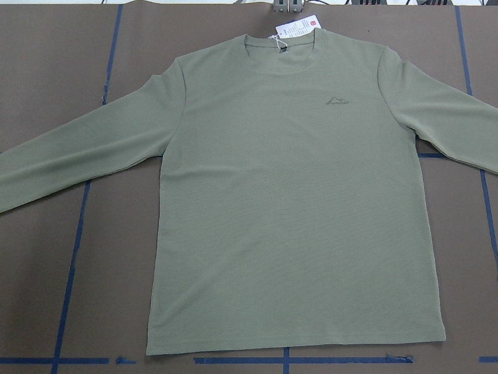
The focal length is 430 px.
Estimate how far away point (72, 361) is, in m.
0.75
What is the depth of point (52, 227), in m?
0.83
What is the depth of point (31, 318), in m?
0.78
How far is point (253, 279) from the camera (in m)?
0.80
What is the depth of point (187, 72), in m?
0.96
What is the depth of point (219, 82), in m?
0.96
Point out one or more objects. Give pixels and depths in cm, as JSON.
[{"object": "white paper clothing tag", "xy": [307, 24], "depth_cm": 102.1}]
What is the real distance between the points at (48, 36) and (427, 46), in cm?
87.2
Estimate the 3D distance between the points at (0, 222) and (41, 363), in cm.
28.3
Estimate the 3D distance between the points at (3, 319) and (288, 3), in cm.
87.0
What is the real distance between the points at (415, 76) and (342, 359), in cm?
62.1
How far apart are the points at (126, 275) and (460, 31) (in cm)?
91.1
